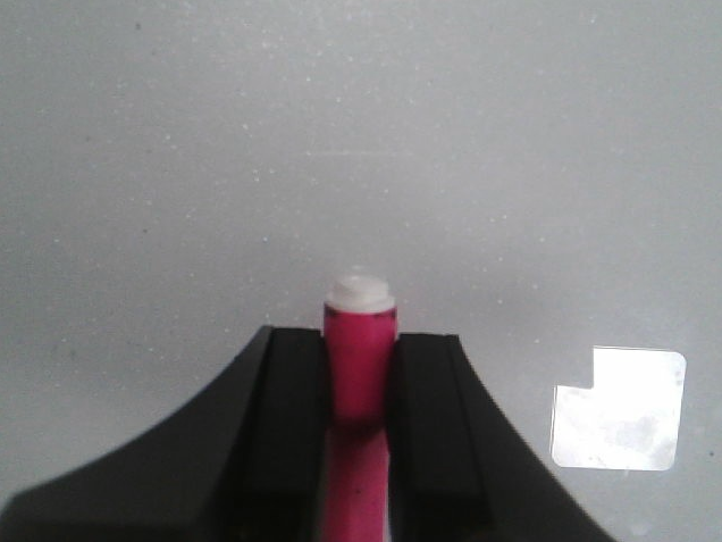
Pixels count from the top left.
**Question:** What's the as-the-crow-flies distance from the magenta pink marker at pixel (359,364) to the spot at (24,486)?
**Answer:** 10 cm.

**Question:** Find out if the spot at (24,486) is farther than 30 cm from the camera
True or false?
**Answer:** False.

**Question:** Tell me the distance from the camera to the magenta pink marker at pixel (359,364).
**Answer:** 11 cm.

**Question:** Estimate the distance between the camera and the spot at (9,294).
**Answer:** 13 cm.

**Question:** Find the distance between the spot at (82,208) and the camera.
**Answer:** 13 cm.

